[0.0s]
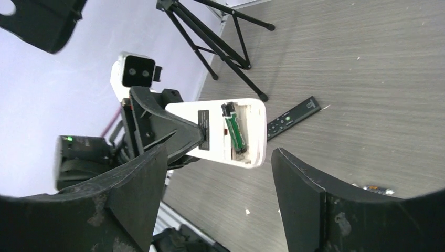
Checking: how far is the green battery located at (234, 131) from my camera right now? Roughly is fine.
18 cm.

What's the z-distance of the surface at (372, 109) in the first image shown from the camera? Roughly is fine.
43 cm.

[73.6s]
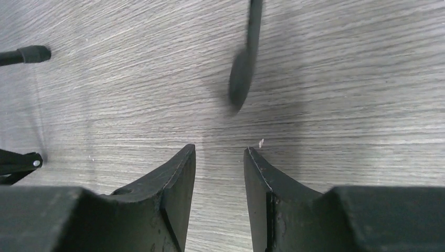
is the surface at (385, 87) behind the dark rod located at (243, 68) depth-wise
Nope.

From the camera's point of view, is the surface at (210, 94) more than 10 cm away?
Yep.

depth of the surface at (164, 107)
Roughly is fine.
18 cm.

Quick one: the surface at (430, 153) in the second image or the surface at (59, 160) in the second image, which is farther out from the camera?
The surface at (59, 160) in the second image.

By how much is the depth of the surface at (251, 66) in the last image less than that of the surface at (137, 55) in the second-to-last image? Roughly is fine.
14 cm.

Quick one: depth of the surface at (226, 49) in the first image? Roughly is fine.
59 cm.

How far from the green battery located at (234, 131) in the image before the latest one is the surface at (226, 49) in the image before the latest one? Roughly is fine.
46 cm.

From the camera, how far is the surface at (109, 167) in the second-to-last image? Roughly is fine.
30 cm.

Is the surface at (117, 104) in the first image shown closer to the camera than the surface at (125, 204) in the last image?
Nope.

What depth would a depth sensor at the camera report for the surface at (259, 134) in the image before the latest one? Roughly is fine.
17 cm.

